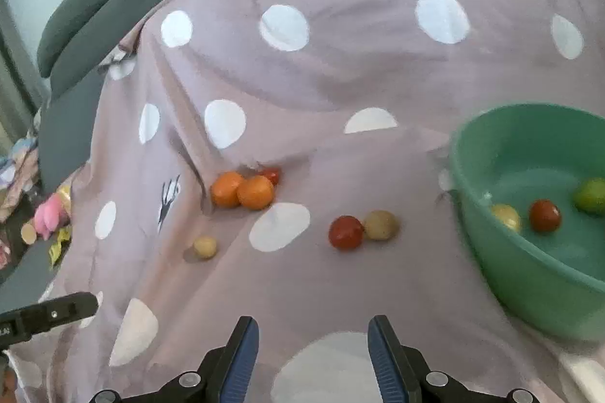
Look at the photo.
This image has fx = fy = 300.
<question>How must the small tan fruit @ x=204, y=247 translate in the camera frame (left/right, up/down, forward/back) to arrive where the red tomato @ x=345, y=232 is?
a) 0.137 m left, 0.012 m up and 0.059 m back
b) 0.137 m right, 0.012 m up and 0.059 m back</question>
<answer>b)</answer>
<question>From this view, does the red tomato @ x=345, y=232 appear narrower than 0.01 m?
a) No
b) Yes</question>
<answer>a)</answer>
